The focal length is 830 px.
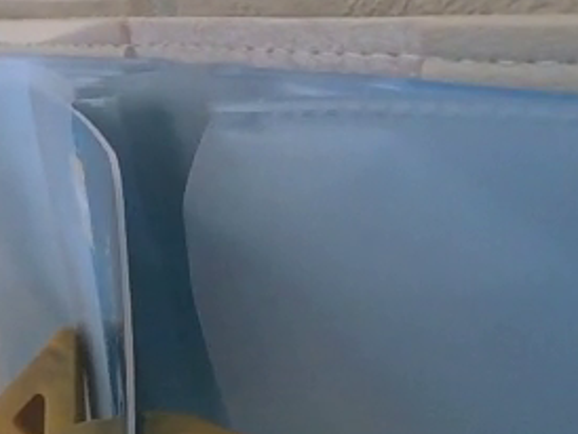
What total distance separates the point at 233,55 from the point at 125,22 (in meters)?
0.02

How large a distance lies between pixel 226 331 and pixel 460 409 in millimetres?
33

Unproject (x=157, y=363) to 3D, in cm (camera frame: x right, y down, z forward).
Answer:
(-1.8, 2.0, 11.6)

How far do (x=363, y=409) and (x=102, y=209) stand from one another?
1.63 inches

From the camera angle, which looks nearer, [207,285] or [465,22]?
[465,22]

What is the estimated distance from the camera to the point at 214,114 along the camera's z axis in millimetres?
96

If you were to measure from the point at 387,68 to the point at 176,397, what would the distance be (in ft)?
0.20

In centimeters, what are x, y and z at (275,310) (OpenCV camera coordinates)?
(-0.2, 1.1, 10.1)

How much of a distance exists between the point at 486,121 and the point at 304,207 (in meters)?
0.02

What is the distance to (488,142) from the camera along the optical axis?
7.3cm

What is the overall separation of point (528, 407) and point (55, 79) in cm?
7.3

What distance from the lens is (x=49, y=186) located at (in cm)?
12.6

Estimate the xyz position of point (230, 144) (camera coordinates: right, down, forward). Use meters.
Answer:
(-0.007, -0.008, 0.096)

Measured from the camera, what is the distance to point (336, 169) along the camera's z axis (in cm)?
8.6

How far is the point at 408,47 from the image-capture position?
0.08 metres

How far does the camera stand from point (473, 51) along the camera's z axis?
0.07m

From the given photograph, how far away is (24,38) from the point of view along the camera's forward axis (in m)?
0.12

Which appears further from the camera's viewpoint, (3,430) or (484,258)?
(3,430)

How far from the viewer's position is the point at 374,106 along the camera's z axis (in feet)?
0.26

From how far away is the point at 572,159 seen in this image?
0.07 metres

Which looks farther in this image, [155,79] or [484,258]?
[155,79]
